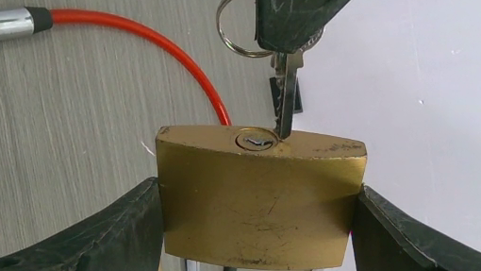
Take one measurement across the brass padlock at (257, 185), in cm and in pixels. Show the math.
Physical size ~ 4.9 cm
Edges: (251, 267), (262, 129)
Apparent size = sqrt((262 - 251)**2 + (267 - 129)**2) = 138 px
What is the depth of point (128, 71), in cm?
45.8
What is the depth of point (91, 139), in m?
0.41
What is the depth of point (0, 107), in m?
0.34
